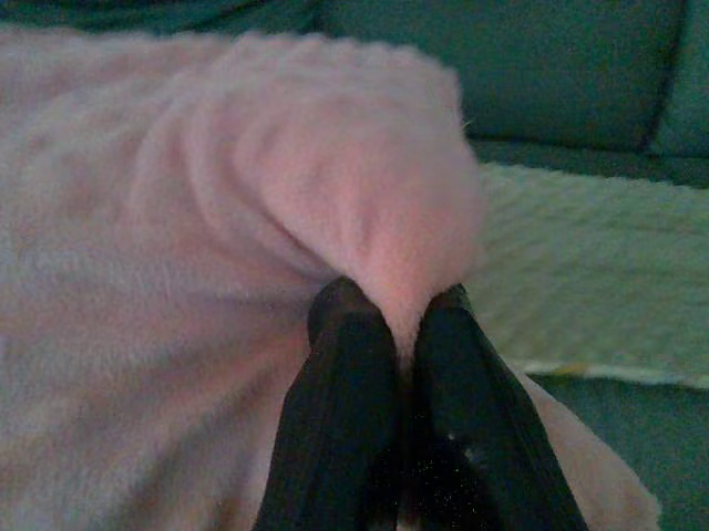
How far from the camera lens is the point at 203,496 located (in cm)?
7.6

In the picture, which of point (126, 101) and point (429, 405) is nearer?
point (429, 405)

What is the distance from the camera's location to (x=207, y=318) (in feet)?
0.295

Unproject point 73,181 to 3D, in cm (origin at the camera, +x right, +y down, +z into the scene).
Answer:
(-6.2, -1.8, 9.7)

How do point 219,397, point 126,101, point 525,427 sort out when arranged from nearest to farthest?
1. point 525,427
2. point 219,397
3. point 126,101

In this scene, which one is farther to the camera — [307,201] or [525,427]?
[307,201]

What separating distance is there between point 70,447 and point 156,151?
6.5 cm

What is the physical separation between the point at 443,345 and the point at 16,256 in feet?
0.272

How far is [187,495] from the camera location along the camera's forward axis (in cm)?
7.6

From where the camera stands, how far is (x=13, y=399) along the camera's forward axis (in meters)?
0.077

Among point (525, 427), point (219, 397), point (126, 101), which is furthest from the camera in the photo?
point (126, 101)

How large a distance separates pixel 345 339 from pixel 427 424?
0.017 metres

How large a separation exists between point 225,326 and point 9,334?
38 millimetres

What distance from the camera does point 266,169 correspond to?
0.095 m

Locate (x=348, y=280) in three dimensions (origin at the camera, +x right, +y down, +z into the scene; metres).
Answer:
(-0.001, 0.003, 0.080)

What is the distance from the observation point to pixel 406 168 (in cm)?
8.4

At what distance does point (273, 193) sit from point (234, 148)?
0.059 feet

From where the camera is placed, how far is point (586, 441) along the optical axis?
0.084 metres

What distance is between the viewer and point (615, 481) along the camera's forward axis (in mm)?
83

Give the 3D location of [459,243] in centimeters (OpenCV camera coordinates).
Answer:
(1.9, -0.3, 8.0)

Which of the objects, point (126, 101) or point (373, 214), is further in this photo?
point (126, 101)

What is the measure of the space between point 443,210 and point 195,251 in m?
0.051

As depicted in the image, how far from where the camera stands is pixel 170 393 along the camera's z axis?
83 mm
